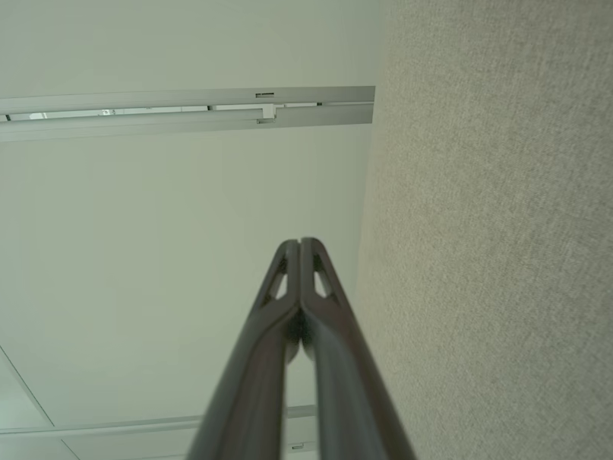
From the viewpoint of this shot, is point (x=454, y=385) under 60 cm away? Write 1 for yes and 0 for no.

1

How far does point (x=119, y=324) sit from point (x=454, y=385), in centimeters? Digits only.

82.4

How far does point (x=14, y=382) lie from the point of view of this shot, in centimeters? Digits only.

94.4

